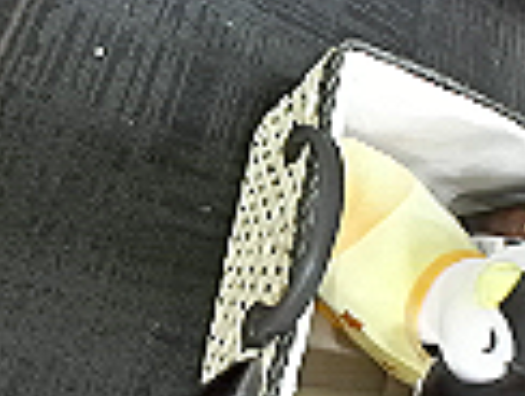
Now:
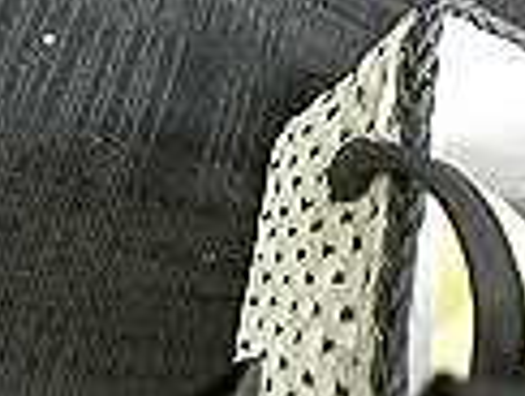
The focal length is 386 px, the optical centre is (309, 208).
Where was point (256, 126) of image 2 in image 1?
[243, 117]
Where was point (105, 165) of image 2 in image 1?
[135, 140]
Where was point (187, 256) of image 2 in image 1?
[190, 206]
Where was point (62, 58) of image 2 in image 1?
[108, 65]
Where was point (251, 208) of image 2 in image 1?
[236, 175]
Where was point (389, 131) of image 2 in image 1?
[312, 120]
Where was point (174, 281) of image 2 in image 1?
[181, 223]
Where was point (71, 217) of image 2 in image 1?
[111, 174]
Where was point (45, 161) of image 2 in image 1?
[95, 136]
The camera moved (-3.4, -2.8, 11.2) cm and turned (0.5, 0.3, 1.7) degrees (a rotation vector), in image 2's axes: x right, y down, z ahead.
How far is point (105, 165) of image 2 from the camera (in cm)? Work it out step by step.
Same point in image 1: (135, 140)
Lens distortion: small
With the camera's turn undone = (135, 140) rotated by (-0.5, -0.3, -1.7) degrees = (131, 149)
Parallax in x = 131 - 105 = 26 px
Pixels from centre = 131 - 309 = -178 px
Depth = (focal length * move right - pixels from centre * move ahead) / parallax = (386 * (-3.4) - (-178) * 11.2) / 26 = (-1312.4 - (-1993.6)) / 26 = 681.2 / 26 = 26.2 cm
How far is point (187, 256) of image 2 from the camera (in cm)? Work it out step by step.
Same point in image 1: (190, 206)
Lens distortion: small
With the camera's turn undone = (190, 206) rotated by (-0.5, -0.3, -1.7) degrees = (188, 213)
Parallax in y = 213 - 256 = -43 px
Pixels from centre = 213 - 208 = 5 px
Depth = (focal length * move down - pixels from centre * move ahead) / parallax = (386 * (-2.8) - 5 * 11.2) / (-43) = (-1080.8 - 56) / (-43) = -1136.8 / (-43) = 26.4 cm
